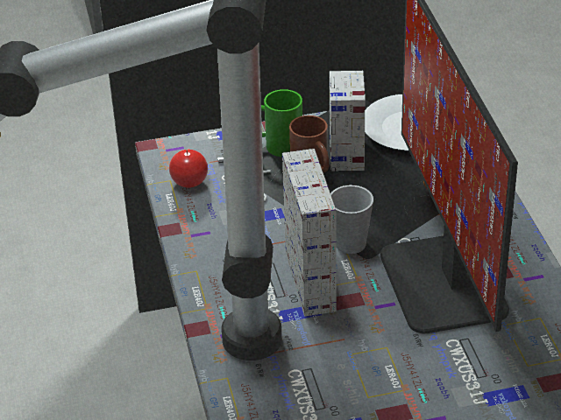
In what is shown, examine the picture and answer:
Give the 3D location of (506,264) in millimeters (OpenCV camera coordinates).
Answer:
(320, 78, 1974)

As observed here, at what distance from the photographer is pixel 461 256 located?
2179 millimetres

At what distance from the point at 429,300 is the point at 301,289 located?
21.3 cm

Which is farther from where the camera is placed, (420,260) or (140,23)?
(420,260)

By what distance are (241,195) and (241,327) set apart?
27.0cm

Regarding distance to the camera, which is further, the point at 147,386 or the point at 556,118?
the point at 556,118

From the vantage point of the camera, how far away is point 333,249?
220.1cm

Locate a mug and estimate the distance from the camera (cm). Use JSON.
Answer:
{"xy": [310, 137], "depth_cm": 251.4}

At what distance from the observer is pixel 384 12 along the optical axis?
3011 millimetres

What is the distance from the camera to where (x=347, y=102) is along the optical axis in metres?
2.48

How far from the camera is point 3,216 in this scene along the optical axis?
368.9cm

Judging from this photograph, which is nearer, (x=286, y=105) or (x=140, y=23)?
(x=140, y=23)

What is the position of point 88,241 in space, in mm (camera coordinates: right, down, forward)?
(-496, 81, 3602)

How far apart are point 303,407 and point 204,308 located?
27.6cm

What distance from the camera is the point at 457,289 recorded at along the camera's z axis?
2.31 m

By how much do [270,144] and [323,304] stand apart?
0.45m

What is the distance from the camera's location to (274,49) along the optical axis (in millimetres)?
3003

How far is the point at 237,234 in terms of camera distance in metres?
2.06
